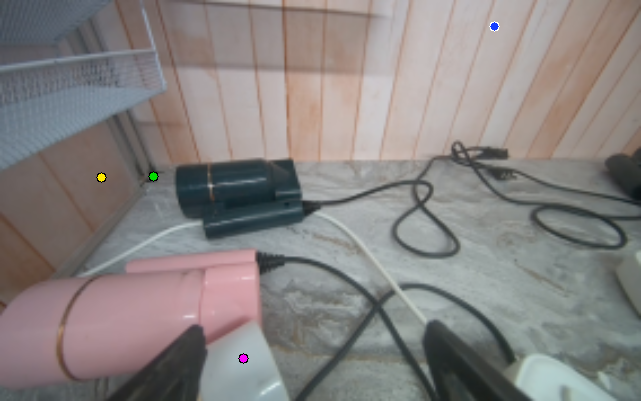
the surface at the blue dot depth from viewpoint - 38.2 cm
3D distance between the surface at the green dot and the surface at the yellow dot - 7.4 cm
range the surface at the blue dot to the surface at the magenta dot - 56.5 cm
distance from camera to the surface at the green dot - 43.1 cm
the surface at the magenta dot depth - 12.5 cm
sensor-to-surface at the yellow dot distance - 37.0 cm
